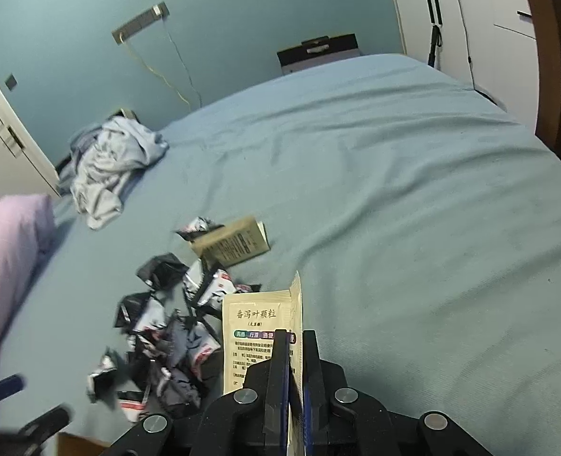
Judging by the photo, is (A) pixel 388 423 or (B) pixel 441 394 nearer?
(A) pixel 388 423

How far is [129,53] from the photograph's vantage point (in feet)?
4.256

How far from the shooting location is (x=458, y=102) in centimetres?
41.1

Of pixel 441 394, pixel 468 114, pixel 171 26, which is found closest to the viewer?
pixel 441 394

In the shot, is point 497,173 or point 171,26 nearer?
point 497,173

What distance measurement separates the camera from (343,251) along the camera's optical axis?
0.289 metres

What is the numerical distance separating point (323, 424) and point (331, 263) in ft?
0.728

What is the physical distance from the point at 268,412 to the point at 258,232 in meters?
0.247

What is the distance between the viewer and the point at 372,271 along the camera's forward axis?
263 mm

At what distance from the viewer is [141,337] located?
22.9cm

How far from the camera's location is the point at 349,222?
306mm

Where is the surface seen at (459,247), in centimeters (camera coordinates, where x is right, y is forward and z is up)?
(17.3, 24.5, -1.5)

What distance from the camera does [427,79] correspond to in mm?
508

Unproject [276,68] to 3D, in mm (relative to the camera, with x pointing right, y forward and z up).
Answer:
(-32, 1479, 904)

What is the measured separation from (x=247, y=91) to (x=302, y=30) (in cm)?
94.9

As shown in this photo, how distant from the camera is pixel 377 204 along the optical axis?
0.313 m

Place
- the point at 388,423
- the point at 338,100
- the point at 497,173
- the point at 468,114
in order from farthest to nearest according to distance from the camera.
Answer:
the point at 338,100, the point at 468,114, the point at 497,173, the point at 388,423

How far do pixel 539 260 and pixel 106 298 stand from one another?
1.797ft

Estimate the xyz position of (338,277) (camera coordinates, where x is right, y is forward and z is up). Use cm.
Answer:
(5.5, 27.0, -4.6)

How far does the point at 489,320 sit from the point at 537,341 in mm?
52

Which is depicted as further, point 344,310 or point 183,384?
point 344,310

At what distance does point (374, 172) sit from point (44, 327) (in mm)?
614

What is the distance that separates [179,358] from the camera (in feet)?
0.688
